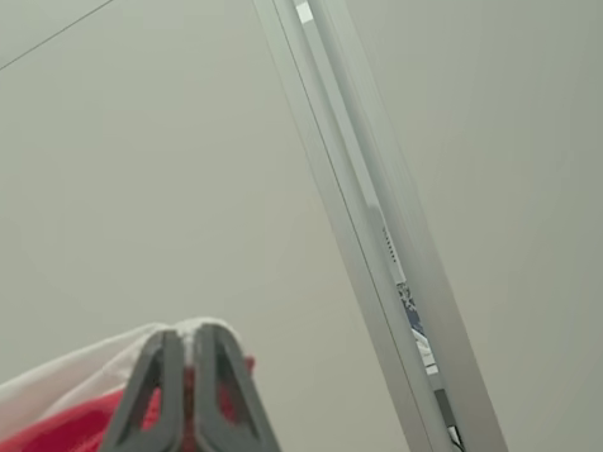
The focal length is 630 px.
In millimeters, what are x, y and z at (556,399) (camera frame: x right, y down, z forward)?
(206, 143, 556)

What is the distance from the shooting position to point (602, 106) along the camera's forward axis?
1.913ft

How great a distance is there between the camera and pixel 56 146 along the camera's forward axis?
70.0 centimetres

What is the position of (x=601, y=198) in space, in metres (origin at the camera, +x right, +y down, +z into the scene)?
(0.243, -0.023, 0.570)

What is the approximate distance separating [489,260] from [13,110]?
56.0 centimetres

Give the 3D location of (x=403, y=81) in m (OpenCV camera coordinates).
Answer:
(0.095, -0.139, 0.634)

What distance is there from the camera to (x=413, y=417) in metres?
0.58

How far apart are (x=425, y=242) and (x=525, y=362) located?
13.1 cm

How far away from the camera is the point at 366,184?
2.070 ft

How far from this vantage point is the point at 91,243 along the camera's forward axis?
0.68 meters

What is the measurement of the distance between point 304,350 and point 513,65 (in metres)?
0.32

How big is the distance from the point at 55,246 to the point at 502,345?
47.4 cm

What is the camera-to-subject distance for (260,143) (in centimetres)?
64.0

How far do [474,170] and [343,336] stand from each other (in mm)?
192

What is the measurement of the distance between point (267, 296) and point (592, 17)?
1.246 ft

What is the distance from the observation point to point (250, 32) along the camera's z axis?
642 mm

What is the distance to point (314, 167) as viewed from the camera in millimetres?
632

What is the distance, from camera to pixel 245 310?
629 millimetres
